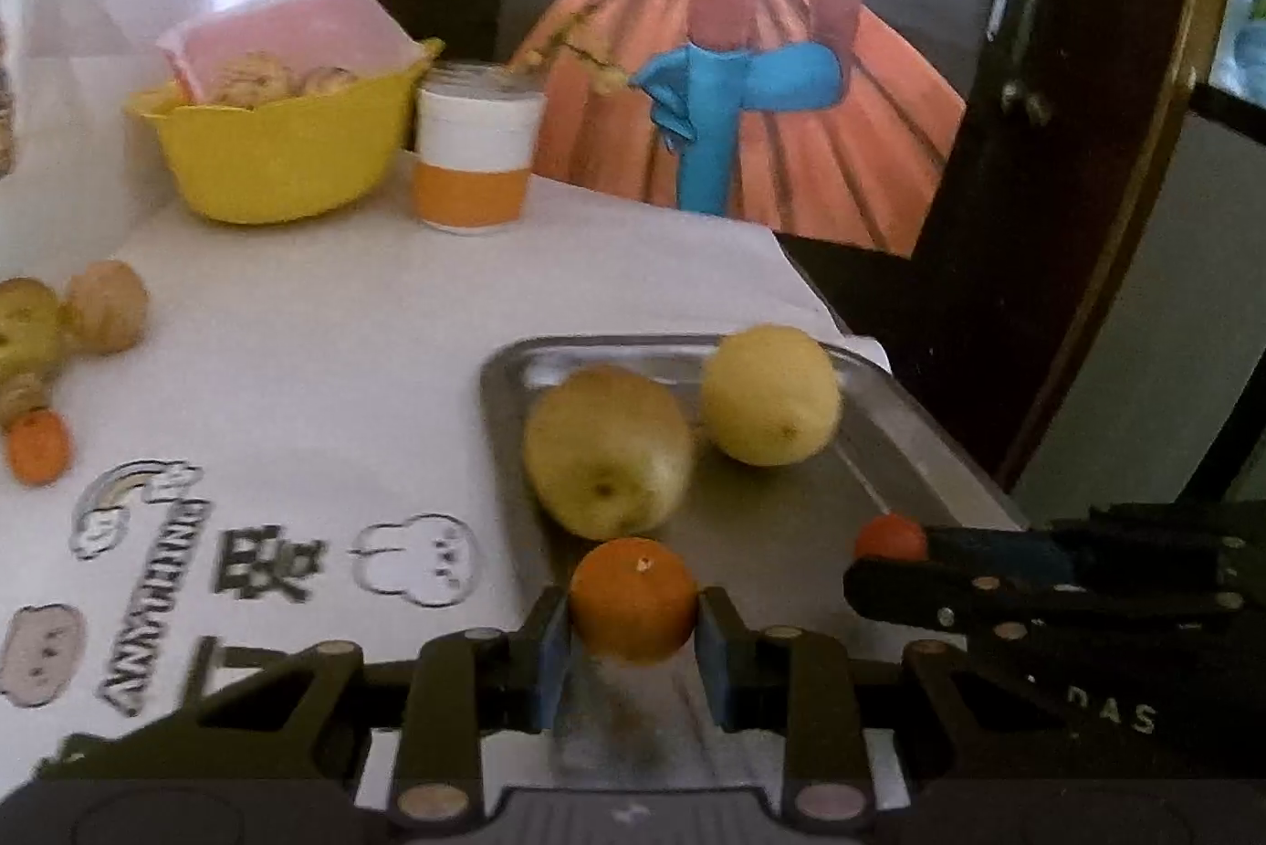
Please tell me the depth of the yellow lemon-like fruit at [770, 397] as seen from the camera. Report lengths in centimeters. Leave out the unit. 24.7
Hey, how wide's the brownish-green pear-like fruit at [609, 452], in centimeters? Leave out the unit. 5.7
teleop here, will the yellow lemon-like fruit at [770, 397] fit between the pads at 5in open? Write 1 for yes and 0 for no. 1
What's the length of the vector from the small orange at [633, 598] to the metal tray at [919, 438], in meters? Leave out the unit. 0.211
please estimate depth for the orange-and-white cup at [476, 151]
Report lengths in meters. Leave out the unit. 0.390
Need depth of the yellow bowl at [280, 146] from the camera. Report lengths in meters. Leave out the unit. 0.330
